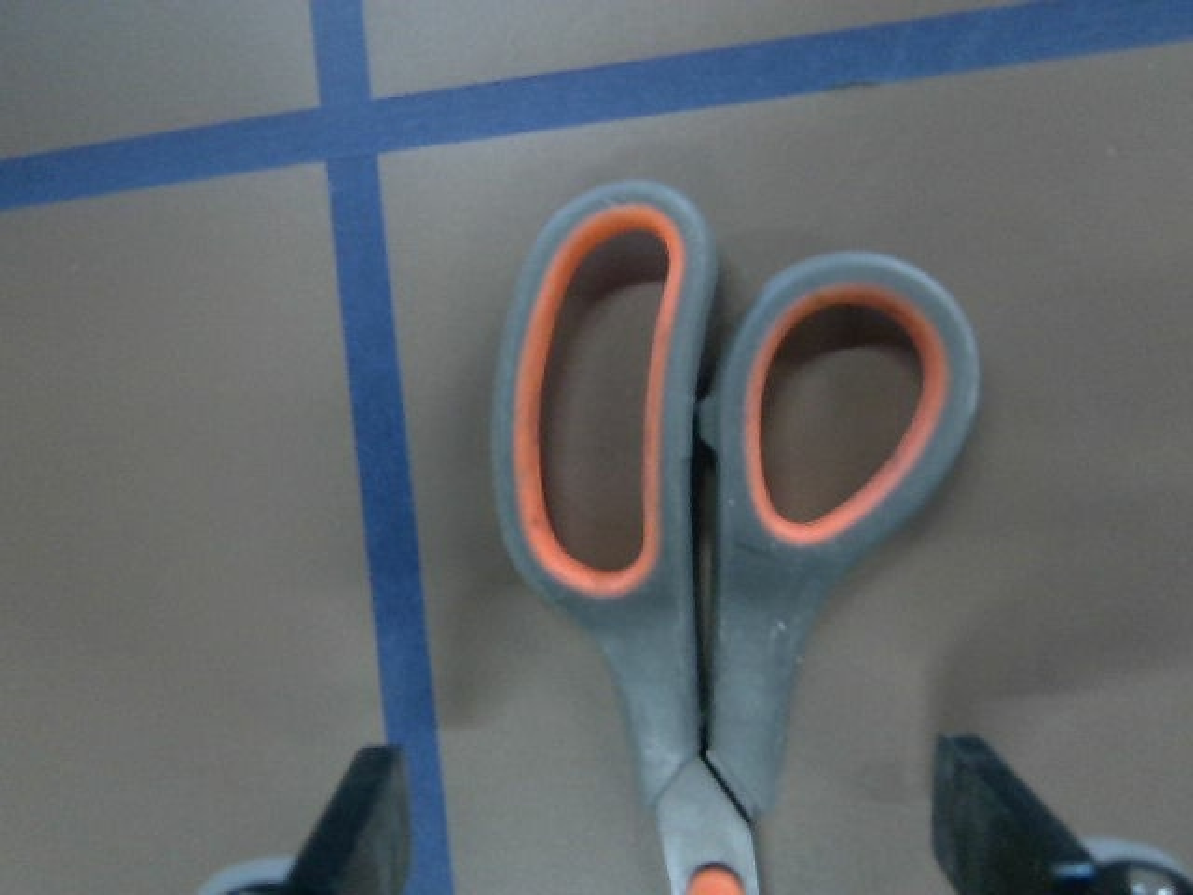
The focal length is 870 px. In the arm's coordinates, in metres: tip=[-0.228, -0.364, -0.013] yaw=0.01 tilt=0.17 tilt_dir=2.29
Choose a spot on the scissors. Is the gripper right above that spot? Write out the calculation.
Scissors: at (675, 644)
Going straight down, the gripper lands at: (664, 761)
Gap right in the picture: about 0.004 m
Gap up in the picture: about 0.025 m
Picture right, in the arm's axes = (cos(yaw), sin(yaw)) = (cos(0.01), sin(0.01)) = (1.000, 0.010)
Picture up, in the arm's axes = (-sin(yaw), cos(yaw)) = (-0.010, 1.000)
Move = gap right * picture right + gap up * picture up = 0.004 * (1.000, 0.010) + 0.025 * (-0.010, 1.000) = (0.004, 0.025) m
New position = tip + move = (-0.228, -0.364) + (0.004, 0.025) = (-0.224, -0.339) m
Distance to move = sqrt(0.004^2 + 0.025^2) = 0.025 m
Lined up (within 0.02 m)? 0.025 >= 0.02, so no
